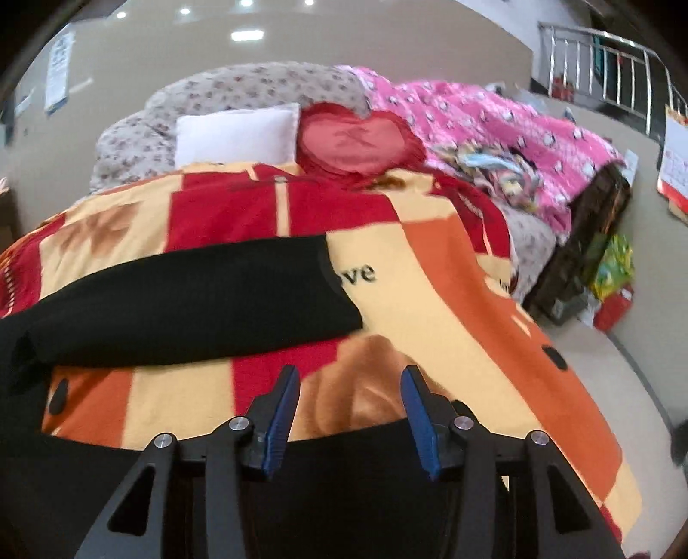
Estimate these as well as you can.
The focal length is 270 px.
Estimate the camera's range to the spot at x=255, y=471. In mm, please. Approximately 61 mm
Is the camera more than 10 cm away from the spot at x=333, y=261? Yes
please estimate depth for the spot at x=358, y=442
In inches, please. Approximately 5.0 in
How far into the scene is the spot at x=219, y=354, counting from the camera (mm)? Approximately 168 mm
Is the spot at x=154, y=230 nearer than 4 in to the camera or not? No
